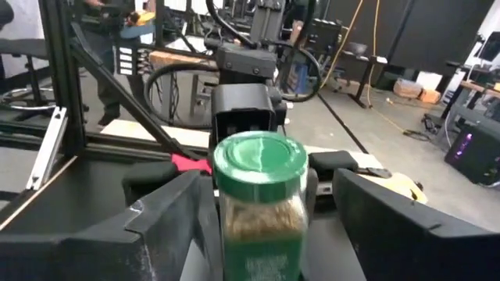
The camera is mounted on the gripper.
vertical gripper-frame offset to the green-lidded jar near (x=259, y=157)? I'd say 0.012 m up.
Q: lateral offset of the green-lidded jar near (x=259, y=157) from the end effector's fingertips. Approximately 0.006 m to the left.
